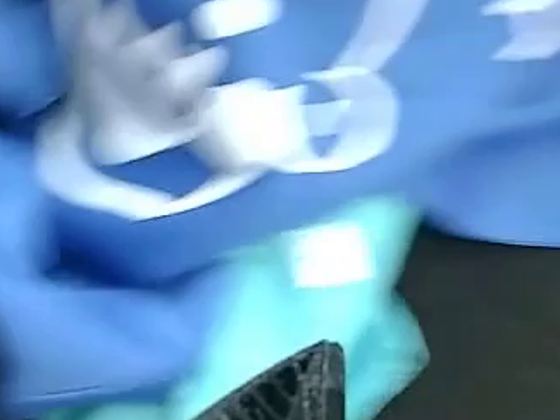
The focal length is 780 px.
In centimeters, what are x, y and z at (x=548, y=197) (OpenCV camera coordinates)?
(9.3, -0.5, 26.3)

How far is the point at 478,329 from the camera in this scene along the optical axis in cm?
25.7

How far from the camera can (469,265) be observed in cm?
26.0

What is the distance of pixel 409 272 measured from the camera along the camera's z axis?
26.0 cm

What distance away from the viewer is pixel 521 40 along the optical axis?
26.3 cm

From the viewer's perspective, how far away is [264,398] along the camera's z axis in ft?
0.386

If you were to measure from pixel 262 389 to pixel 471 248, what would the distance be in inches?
6.19

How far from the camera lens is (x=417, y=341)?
0.836 feet

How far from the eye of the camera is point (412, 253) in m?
0.260

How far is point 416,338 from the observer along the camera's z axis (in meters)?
0.255

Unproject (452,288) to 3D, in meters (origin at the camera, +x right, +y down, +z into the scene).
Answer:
(0.058, 0.026, 0.259)

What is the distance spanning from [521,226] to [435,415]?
7.0 cm
